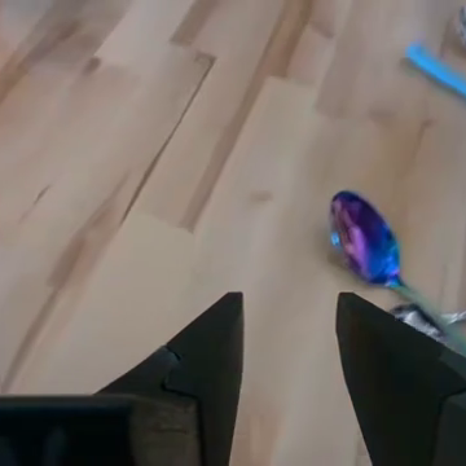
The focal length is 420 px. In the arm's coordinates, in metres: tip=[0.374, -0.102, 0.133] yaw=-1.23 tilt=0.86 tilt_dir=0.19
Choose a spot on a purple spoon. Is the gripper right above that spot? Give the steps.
Purple spoon: pixel (364, 241)
Where the gripper would land: (229, 391)
Gap right in the image ≈ 0.078 m
Gap up in the image ≈ 0.086 m
Image right, in the arm's axes = (cos(yaw), sin(yaw)) = (cos(-1.23), sin(-1.23)) = (0.334, -0.942)
Image up, in the arm's axes = (-sin(yaw), cos(yaw)) = (0.942, 0.334)
Move = gap right · image right + gap up · image up = 0.078 · (0.334, -0.942) + 0.086 · (0.942, 0.334) = (0.107, -0.045) m
Goal = tip + move = (0.374, -0.102) + (0.107, -0.045) = (0.481, -0.147) m
Length of the move = √(0.107² + (-0.045)²) = 0.116 m
Lined up (within 0.02 m)? 0.116 ≥ 0.02, so no
